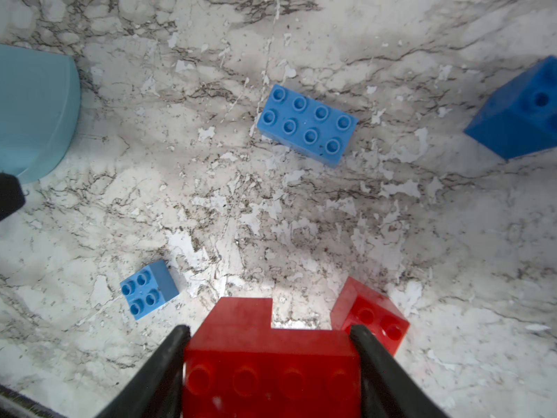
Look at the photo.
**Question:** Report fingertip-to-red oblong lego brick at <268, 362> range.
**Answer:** 0.029 metres

